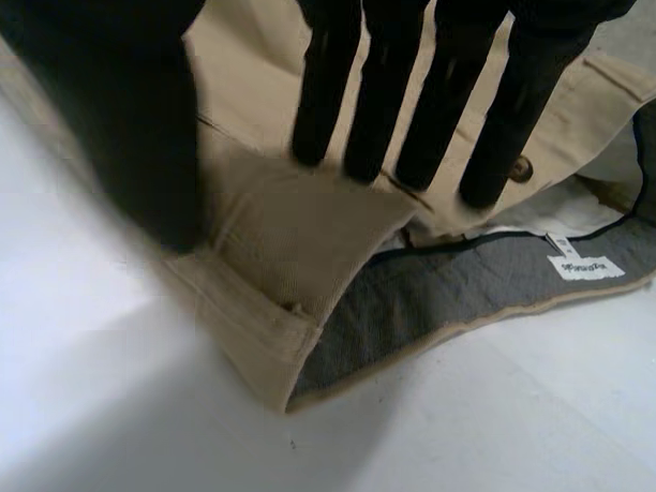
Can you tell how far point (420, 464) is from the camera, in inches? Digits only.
5.3
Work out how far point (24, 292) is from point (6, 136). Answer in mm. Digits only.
84
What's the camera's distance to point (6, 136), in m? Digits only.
0.177
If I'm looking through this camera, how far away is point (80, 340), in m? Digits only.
0.130
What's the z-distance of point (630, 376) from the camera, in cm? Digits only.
20.8
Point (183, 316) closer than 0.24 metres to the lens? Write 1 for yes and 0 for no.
1
